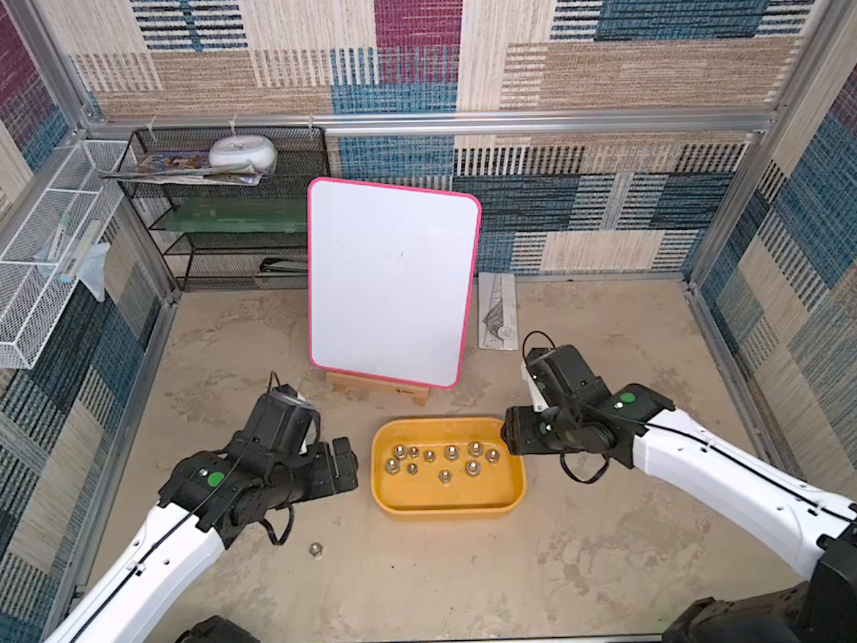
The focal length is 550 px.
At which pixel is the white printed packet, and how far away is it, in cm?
(497, 289), 120.4 cm
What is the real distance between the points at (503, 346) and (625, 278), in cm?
36.9
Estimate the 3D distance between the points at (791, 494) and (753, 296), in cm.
72.8
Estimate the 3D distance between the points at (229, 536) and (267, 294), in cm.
76.0
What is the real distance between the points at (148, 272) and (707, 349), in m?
1.181
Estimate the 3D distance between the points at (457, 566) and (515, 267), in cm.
67.0
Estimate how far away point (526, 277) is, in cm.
126.6
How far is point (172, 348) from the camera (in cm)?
112.7
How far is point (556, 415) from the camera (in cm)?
71.3
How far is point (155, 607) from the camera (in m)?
0.462
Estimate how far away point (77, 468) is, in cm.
92.8
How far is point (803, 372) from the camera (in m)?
0.942
